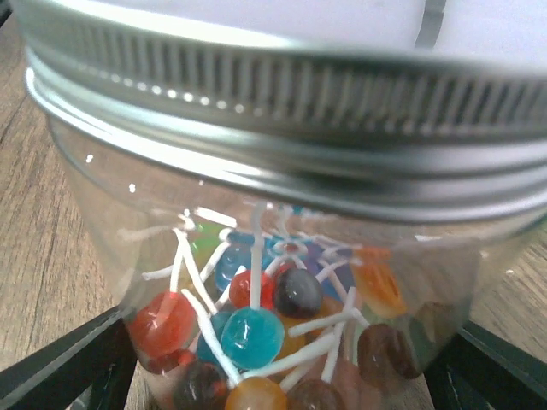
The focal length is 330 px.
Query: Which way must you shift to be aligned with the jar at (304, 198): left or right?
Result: right
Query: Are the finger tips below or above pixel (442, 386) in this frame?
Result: above
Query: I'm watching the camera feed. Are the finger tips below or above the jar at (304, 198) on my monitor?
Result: below
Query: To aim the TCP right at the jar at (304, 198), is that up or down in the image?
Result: up
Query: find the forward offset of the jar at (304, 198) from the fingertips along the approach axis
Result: 5.6 centimeters
